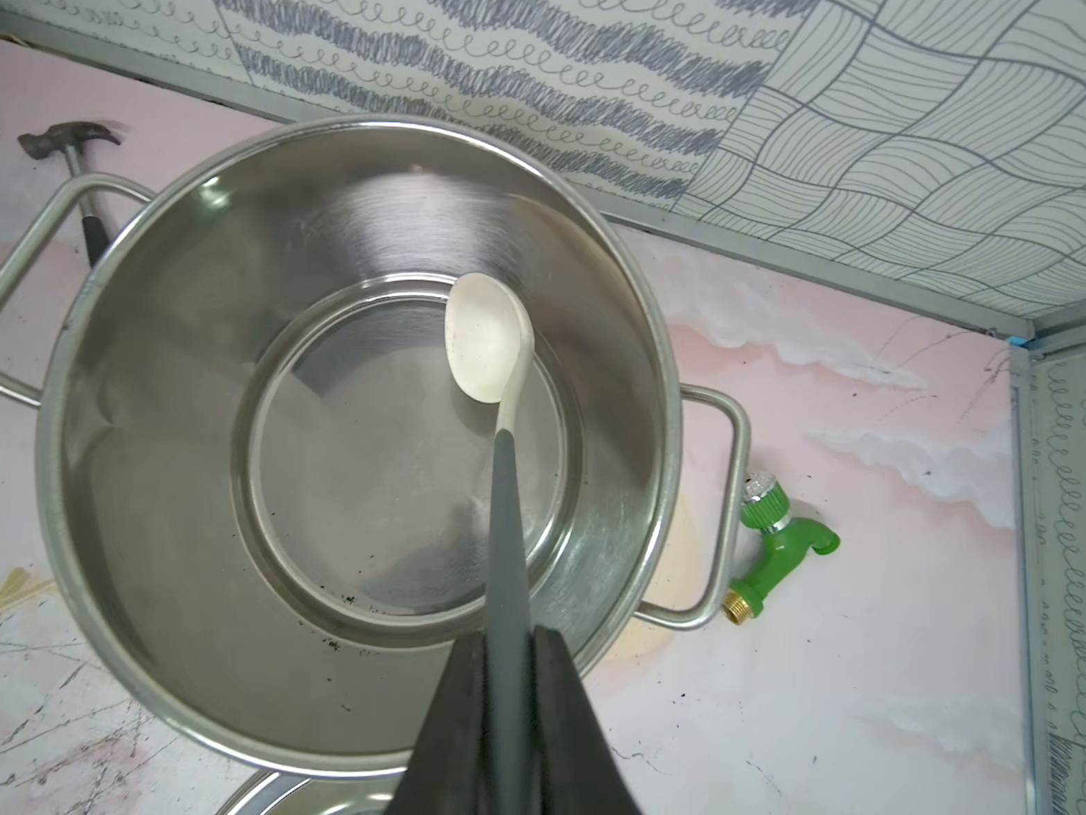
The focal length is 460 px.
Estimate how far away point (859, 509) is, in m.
0.385
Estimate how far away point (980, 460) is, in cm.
40.7
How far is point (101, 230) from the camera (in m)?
0.368
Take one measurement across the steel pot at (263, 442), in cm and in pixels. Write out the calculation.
True size ≈ 26.2 cm
Edges: (52, 564), (642, 278)
Size in the image = sqrt((642 - 52)^2 + (564 - 278)^2) = 656 px
